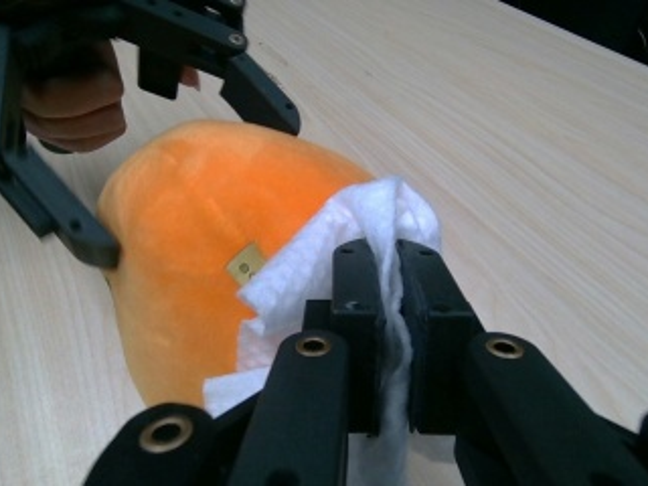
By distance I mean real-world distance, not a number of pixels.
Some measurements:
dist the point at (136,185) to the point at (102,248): 0.9 in.
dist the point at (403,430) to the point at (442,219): 8.5 in.
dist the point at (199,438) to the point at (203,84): 15.3 in.
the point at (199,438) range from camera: 2.1 in.
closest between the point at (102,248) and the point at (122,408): The point at (102,248).
